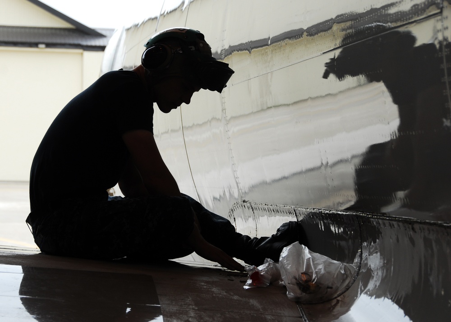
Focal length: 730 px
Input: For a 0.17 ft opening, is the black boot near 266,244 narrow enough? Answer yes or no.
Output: no
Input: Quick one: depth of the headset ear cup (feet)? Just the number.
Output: 8.5
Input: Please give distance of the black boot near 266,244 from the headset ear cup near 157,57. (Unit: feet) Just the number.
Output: 2.5
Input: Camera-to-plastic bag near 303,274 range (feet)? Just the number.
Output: 7.4
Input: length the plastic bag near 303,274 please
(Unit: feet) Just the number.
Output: 1.1
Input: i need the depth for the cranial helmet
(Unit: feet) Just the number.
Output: 8.5
